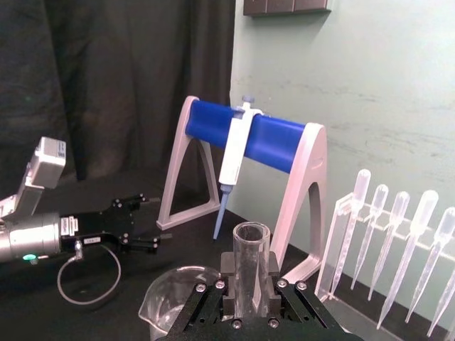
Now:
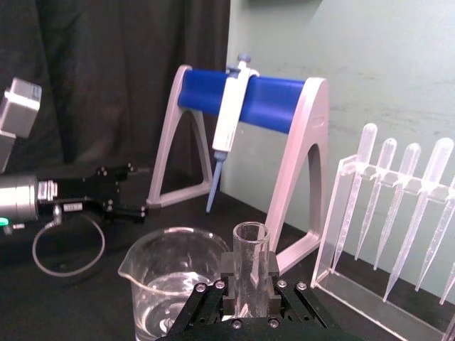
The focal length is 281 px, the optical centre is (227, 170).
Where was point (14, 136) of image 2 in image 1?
[43, 187]
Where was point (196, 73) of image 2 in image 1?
[203, 105]
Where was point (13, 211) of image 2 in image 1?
[40, 247]
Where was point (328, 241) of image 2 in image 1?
[326, 271]
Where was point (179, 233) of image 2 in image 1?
[191, 271]
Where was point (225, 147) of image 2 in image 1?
[231, 181]
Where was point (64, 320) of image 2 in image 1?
out of view
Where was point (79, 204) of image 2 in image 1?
[98, 238]
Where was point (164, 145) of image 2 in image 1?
[173, 171]
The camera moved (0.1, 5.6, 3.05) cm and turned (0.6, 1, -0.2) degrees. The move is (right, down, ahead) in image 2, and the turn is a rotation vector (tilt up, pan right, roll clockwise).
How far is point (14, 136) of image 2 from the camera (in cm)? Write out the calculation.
Same point in image 1: (43, 187)
Lens distortion: small
Without the rotation = (43, 187) rotated by (-0.6, -1, 0.2) degrees = (36, 190)
Parallax in y = 190 - 136 = 54 px
Pixels from centre = 190 - 170 = 20 px
Depth = (focal length * move down - pixels from centre * move ahead) / parallax = (281 * 5.6 - 20 * 3.05) / 54 = (1573.6 - 61) / 54 = 1512.6 / 54 = 28.0 cm
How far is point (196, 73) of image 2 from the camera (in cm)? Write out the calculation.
Same point in image 1: (203, 105)
Lens distortion: small
Without the rotation = (203, 105) rotated by (-0.6, -1, 0.2) degrees = (198, 108)
Parallax in y = 108 - 73 = 35 px
Pixels from centre = 108 - 170 = -62 px
Depth = (focal length * move down - pixels from centre * move ahead) / parallax = (281 * 5.6 - (-62) * 3.05) / 35 = (1573.6 - (-189.1)) / 35 = 1762.7 / 35 = 50.4 cm
